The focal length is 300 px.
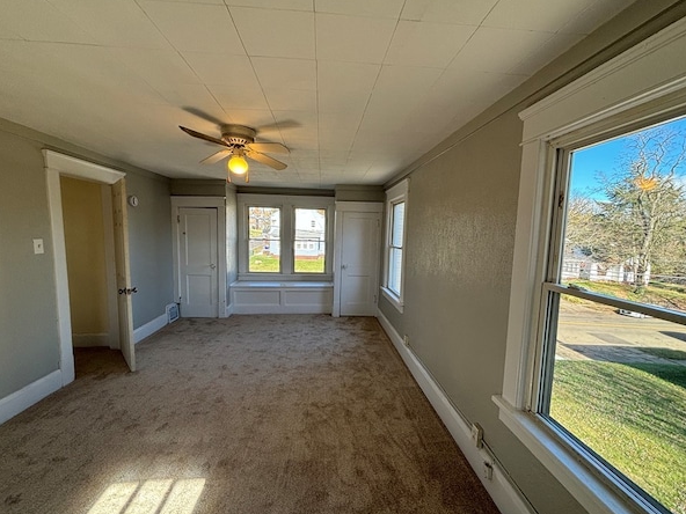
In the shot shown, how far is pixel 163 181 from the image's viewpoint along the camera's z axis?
180 inches

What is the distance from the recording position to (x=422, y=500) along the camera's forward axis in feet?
5.37

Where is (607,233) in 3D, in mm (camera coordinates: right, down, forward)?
(1042, -93, 1155)

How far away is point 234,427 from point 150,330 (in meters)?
2.73

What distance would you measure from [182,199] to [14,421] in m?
3.34

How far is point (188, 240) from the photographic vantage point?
488cm

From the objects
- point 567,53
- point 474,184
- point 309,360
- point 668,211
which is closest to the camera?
point 668,211

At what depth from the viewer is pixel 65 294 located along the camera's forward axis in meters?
2.79

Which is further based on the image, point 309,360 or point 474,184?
point 309,360

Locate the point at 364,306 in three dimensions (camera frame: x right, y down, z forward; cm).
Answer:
(39, 89, 531)

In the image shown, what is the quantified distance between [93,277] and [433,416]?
14.0 feet

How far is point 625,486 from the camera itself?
1.03 meters

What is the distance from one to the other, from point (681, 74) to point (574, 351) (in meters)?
1.04

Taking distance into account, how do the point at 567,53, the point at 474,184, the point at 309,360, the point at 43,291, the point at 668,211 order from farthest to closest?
1. the point at 309,360
2. the point at 43,291
3. the point at 474,184
4. the point at 567,53
5. the point at 668,211

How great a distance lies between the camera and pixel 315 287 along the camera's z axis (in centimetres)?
540

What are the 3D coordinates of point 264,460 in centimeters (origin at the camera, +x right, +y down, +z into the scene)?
(-51, 134, 192)

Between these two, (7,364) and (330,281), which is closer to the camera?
(7,364)

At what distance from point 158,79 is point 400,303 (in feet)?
10.2

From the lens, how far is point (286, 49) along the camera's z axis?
127cm

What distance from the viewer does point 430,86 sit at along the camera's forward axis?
156 centimetres

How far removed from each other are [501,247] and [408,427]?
156 centimetres

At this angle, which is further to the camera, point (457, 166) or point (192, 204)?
point (192, 204)

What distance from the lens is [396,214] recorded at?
4.43 meters
